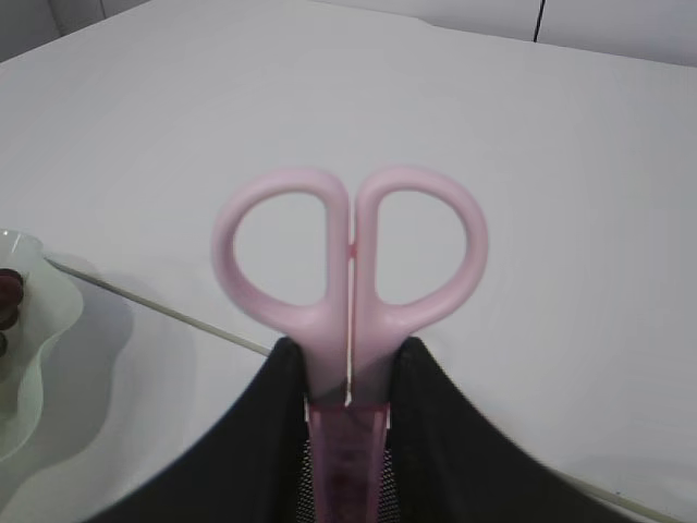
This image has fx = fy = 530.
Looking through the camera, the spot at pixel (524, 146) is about 19 inches away.
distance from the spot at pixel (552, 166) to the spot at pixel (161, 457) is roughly 15 inches
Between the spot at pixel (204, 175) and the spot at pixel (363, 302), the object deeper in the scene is the spot at pixel (204, 175).
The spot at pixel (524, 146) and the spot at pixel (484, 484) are 18 inches apart.
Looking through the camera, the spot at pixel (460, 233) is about 16 inches away.
